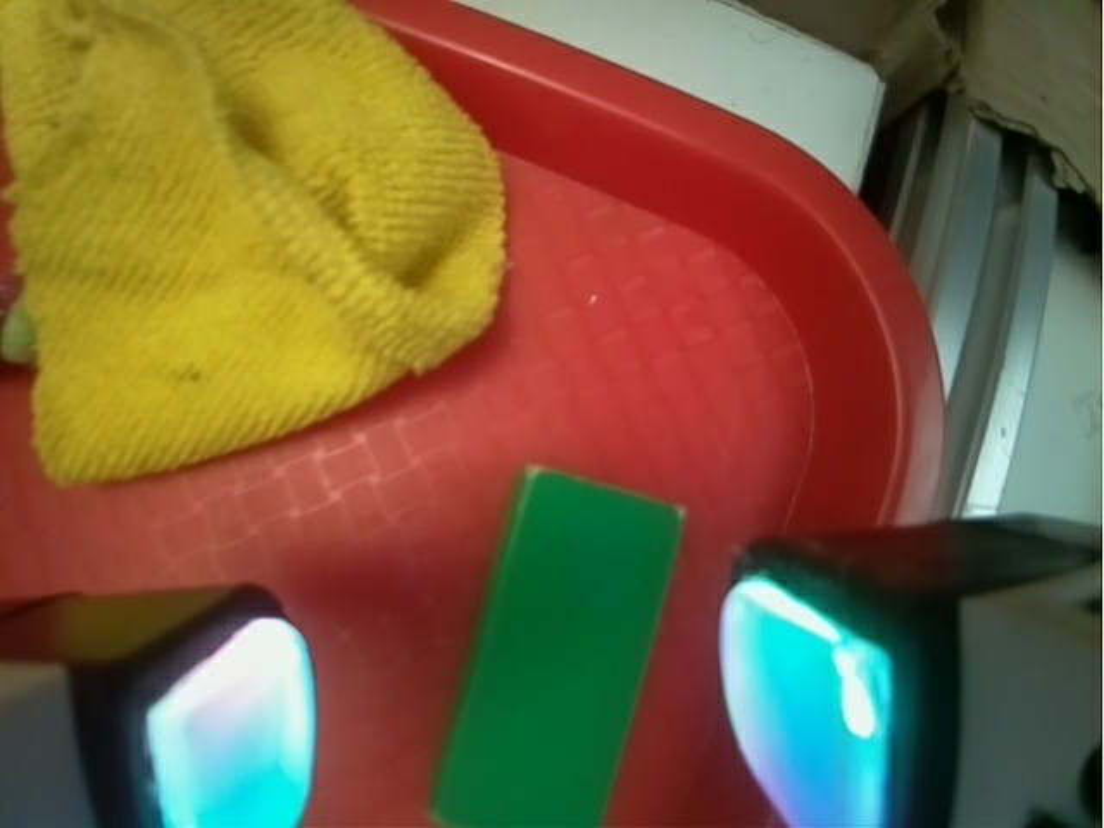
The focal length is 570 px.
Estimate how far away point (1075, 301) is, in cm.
13.2
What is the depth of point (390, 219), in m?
0.091
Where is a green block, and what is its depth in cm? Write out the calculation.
Position in the image: (589, 551)
Edges: (478, 641), (639, 686)
Span in pixels = √((639 − 478)² + (686 − 641)²) = 167 px
Physical span ≈ 2.9 cm
Distance = focal length × physical span / span in pixels = 570 × 2.9 / 167 = 9.9 cm
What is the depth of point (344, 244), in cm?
8.1
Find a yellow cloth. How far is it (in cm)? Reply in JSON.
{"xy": [259, 223], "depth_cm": 8.6}
